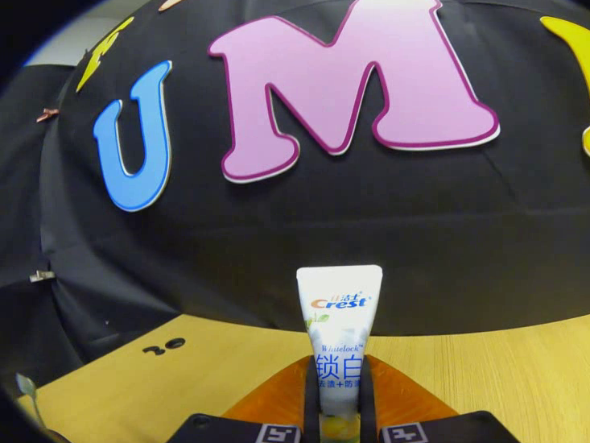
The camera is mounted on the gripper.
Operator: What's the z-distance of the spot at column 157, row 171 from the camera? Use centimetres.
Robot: 42.2 cm
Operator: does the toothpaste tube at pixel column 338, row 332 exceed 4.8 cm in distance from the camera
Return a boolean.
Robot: True
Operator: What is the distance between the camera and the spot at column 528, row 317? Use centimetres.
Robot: 25.1 cm
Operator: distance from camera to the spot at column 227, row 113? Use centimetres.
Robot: 33.9 cm
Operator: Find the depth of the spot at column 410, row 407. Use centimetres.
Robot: 6.7 cm
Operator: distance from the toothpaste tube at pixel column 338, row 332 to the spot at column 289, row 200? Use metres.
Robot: 0.253 m
